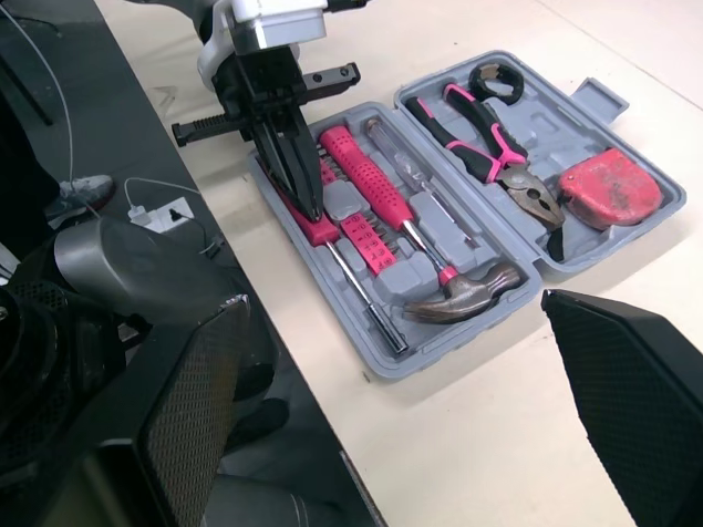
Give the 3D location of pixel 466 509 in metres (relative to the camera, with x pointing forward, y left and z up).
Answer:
(0.229, -0.061, -0.131)

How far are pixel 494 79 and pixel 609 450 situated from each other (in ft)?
1.218

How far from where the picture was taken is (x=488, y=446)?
0.800 feet

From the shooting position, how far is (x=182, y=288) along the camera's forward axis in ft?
1.361

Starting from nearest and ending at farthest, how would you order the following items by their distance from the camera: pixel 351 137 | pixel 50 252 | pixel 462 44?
1. pixel 351 137
2. pixel 50 252
3. pixel 462 44

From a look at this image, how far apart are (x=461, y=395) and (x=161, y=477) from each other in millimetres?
223

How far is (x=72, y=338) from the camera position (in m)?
0.317

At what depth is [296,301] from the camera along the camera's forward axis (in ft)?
0.940

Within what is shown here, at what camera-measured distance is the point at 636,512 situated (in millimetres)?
72

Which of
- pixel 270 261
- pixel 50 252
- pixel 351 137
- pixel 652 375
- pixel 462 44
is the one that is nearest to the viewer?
pixel 652 375

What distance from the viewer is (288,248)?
0.307m

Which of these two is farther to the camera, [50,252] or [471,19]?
[471,19]

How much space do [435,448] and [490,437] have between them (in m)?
0.033

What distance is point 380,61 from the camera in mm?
416

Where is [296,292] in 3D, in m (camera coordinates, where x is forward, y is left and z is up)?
(0.290, 0.036, -0.019)

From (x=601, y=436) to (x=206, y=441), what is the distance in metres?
0.073

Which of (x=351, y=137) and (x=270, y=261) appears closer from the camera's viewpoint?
(x=270, y=261)

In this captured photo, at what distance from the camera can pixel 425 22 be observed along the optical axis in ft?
1.473

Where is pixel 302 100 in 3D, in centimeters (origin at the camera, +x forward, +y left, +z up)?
(29.5, 3.3, 11.0)

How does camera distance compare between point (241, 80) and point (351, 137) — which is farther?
point (351, 137)

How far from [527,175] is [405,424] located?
0.644 ft

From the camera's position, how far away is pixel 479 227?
295mm
